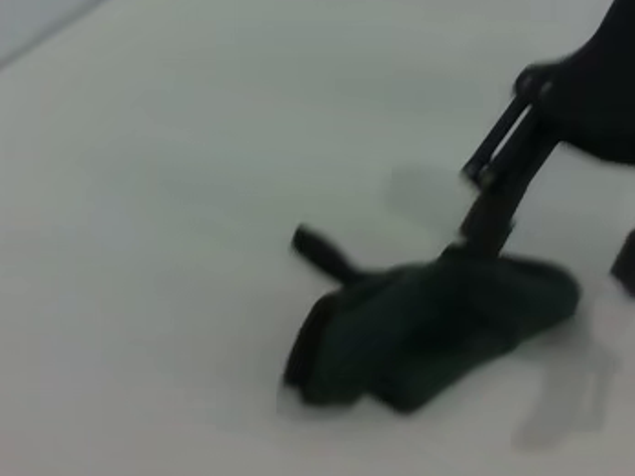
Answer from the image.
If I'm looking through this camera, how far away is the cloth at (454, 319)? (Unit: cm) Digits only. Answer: 46.4
